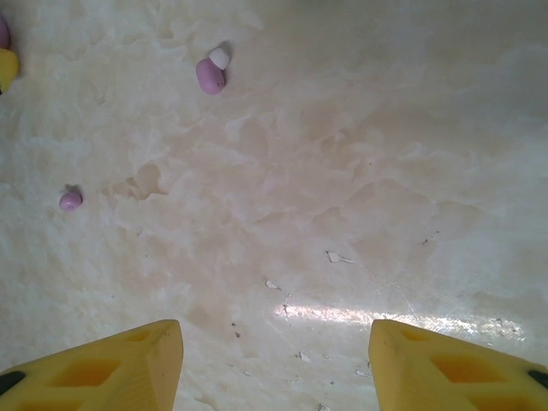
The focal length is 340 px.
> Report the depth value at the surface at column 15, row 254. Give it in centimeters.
39.6
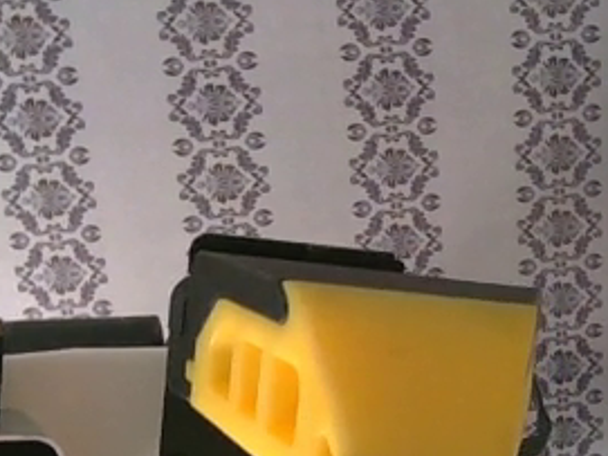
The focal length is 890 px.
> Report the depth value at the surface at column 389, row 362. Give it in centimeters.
9.9
